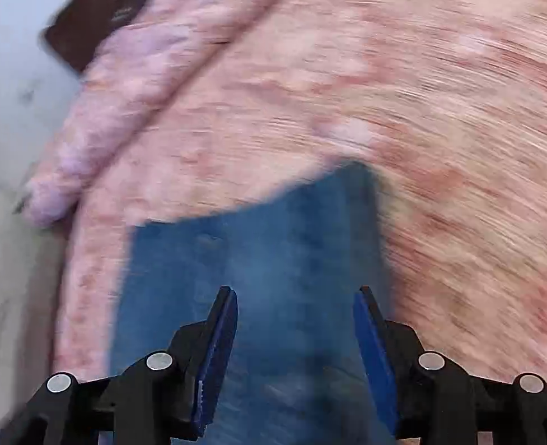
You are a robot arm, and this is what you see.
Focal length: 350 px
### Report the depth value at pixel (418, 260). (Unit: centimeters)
18 centimeters

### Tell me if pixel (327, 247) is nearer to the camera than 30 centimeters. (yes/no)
yes

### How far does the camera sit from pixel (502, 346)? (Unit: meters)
0.13 meters

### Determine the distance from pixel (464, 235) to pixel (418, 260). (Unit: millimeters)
30 millimeters

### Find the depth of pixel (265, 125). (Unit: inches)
15 inches

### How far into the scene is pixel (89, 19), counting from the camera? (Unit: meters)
1.34 meters

